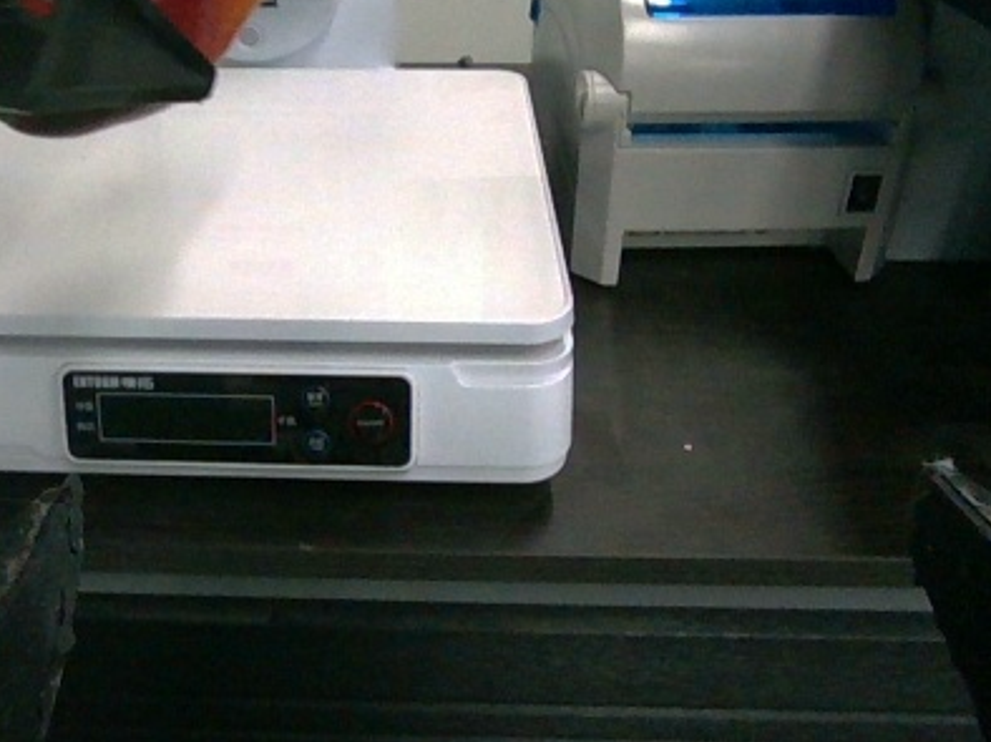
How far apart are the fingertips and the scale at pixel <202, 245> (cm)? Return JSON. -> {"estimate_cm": 33.2}
